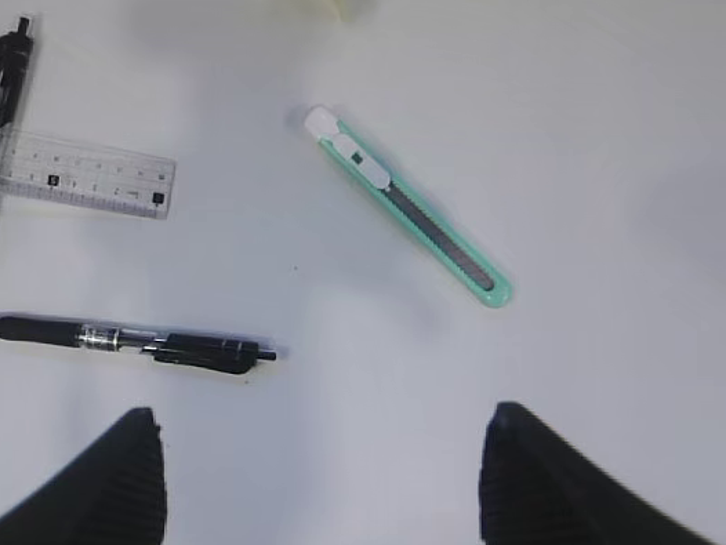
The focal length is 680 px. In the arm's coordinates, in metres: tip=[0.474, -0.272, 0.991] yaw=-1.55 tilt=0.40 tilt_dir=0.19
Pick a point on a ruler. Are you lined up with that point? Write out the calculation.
Ruler: at (31, 166)
Where the gripper would land: (339, 323)
Gap right in the picture ≈ -0.151 m
Gap up in the picture ≈ 0.076 m
Picture right, in the arm's axes = (cos(yaw), sin(yaw)) = (cos(-1.55), sin(-1.55)) = (0.021, -1.000)
Picture up, in the arm's axes = (-sin(yaw), cos(yaw)) = (1.000, 0.021)
Move = gap right × picture right + gap up × picture up = -0.151 × (0.021, -1.000) + 0.076 × (1.000, 0.021) = (0.073, 0.153) m
Target = tip + move = (0.474, -0.272) + (0.073, 0.153) = (0.547, -0.119) m
Distance to move = √(0.073² + 0.153²) = 0.170 m
Lined up (within 0.02 m)? 0.170 ≥ 0.02, so no
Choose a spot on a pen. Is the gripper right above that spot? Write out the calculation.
Pen: at (122, 338)
Where the gripper would land: (339, 323)
Gap right in the picture ≈ -0.103 m
Gap up in the picture ≈ -0.007 m
Picture right, in the arm's axes = (cos(yaw), sin(yaw)) = (cos(-1.55), sin(-1.55)) = (0.021, -1.000)
Picture up, in the arm's axes = (-sin(yaw), cos(yaw)) = (1.000, 0.021)
Move = gap right × picture right + gap up × picture up = -0.103 × (0.021, -1.000) + (-0.007) × (1.000, 0.021) = (-0.009, 0.103) m
Target = tip + move = (0.474, -0.272) + (-0.009, 0.103) = (0.465, -0.169) m
Distance to move = √((-0.009)² + 0.103²) = 0.103 m
Lined up (within 0.02 m)? 0.103 ≥ 0.02, so no
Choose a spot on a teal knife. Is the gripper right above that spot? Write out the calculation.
Teal knife: at (410, 206)
Where the gripper would land: (339, 323)
Gap right in the picture ≈ 0.033 m
Gap up in the picture ≈ 0.055 m
Picture right, in the arm's axes = (cos(yaw), sin(yaw)) = (cos(-1.55), sin(-1.55)) = (0.021, -1.000)
Picture up, in the arm's axes = (-sin(yaw), cos(yaw)) = (1.000, 0.021)
Move = gap right × picture right + gap up × picture up = 0.033 × (0.021, -1.000) + 0.055 × (1.000, 0.021) = (0.056, -0.032) m
Target = tip + move = (0.474, -0.272) + (0.056, -0.032) = (0.530, -0.304) m
Distance to move = √(0.056² + (-0.032)²) = 0.064 m
Lined up (within 0.02 m)? 0.064 ≥ 0.02, so no
